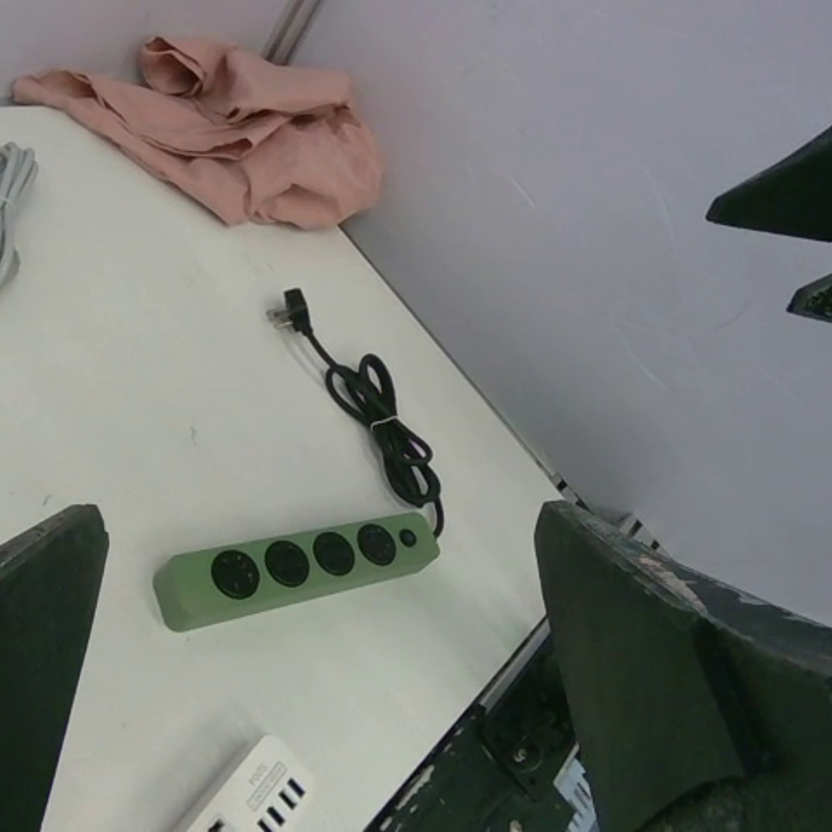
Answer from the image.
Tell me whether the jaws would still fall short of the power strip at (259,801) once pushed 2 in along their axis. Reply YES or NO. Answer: NO
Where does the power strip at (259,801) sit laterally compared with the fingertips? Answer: 1.6 in left
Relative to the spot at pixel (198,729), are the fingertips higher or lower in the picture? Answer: higher
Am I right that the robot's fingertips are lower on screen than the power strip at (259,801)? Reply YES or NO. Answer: NO
